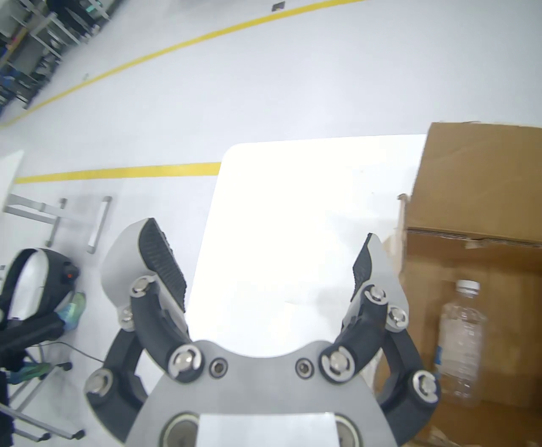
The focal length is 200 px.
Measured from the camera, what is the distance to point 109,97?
2168mm

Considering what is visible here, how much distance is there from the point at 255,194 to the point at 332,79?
1.271m

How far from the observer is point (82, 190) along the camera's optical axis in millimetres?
1814

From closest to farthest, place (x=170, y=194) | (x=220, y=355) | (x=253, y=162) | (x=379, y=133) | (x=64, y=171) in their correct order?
(x=220, y=355), (x=253, y=162), (x=379, y=133), (x=170, y=194), (x=64, y=171)

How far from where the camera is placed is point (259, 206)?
50.6cm

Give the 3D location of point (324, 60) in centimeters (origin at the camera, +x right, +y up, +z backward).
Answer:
(42.4, 116.3, -136.4)

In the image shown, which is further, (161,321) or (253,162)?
(253,162)

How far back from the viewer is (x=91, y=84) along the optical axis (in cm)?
244.7

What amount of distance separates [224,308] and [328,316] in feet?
0.754

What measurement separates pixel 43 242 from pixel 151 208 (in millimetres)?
1350

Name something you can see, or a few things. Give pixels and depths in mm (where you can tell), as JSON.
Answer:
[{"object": "table", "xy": [296, 191], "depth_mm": 486}, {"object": "water bottle", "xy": [462, 338]}]

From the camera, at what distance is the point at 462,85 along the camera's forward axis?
102.3 centimetres

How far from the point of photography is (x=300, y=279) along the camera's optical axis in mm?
431

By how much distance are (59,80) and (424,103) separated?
5000 millimetres

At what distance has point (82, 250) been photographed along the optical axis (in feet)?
5.189

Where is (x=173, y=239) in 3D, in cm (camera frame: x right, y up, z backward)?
(-59.2, -8.9, -131.9)

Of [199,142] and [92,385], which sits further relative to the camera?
[199,142]

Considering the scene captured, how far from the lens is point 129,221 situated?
1.497 metres
